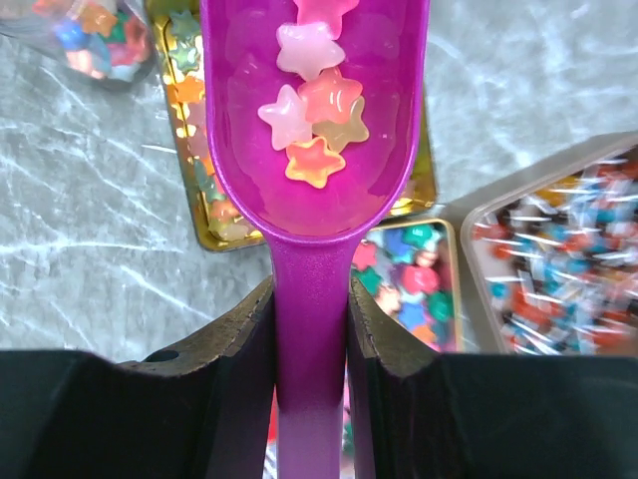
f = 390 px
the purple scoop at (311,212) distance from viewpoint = 110 millimetres
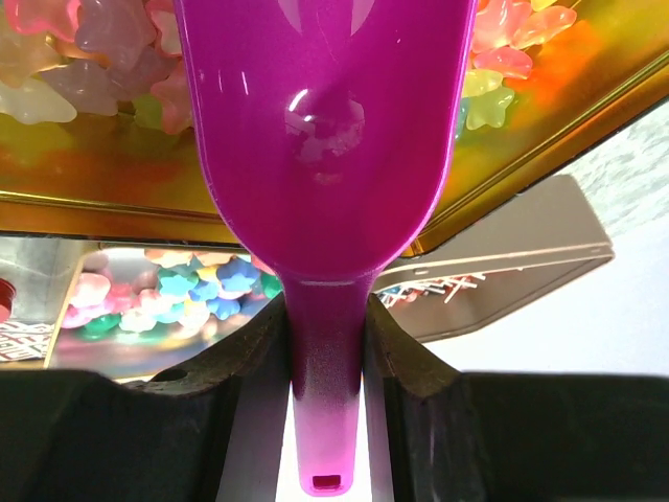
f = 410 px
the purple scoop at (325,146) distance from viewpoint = 91 millimetres
